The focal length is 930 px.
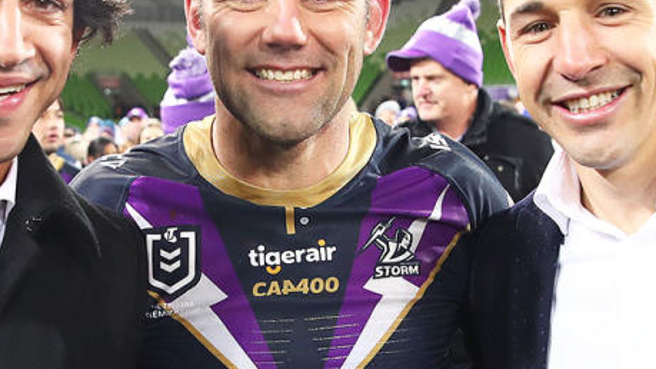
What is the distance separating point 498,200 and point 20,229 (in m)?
1.31

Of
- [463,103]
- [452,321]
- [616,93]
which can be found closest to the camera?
[616,93]

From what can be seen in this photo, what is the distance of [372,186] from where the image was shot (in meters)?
2.19

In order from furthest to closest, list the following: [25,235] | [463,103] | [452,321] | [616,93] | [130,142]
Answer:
[130,142], [463,103], [452,321], [616,93], [25,235]

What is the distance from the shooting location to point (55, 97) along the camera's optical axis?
5.40 ft

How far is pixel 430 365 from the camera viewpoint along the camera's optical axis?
212 centimetres

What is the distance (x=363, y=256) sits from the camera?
210cm

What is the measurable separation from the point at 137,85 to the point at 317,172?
29.8 m

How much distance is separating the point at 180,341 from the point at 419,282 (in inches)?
22.0

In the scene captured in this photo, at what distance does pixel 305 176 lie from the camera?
84.1 inches

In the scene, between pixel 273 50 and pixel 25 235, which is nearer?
pixel 25 235

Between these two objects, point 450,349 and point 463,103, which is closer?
point 450,349

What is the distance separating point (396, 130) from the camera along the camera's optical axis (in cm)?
244

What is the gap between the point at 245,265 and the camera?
205 centimetres

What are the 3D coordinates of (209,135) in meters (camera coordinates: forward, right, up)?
(2.24, -0.29, 0.12)

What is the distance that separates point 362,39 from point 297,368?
2.52 feet

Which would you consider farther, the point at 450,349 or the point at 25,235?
the point at 450,349

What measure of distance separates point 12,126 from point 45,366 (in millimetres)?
398

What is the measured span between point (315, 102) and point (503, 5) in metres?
0.44

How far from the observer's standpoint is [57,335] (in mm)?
1515

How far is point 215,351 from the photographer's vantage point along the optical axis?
6.60 feet

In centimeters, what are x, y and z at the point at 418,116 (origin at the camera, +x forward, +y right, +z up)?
(566, 54, 41)

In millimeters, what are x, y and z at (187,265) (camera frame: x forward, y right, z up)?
(2058, -314, -181)
